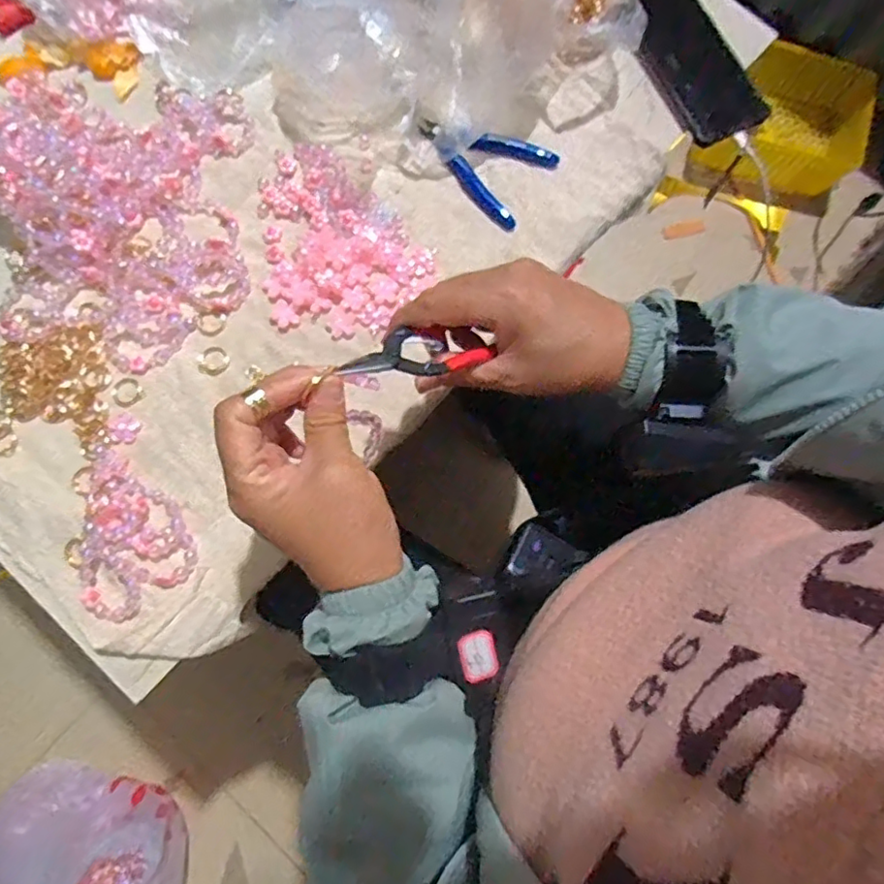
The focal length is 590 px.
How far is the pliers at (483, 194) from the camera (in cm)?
50.9
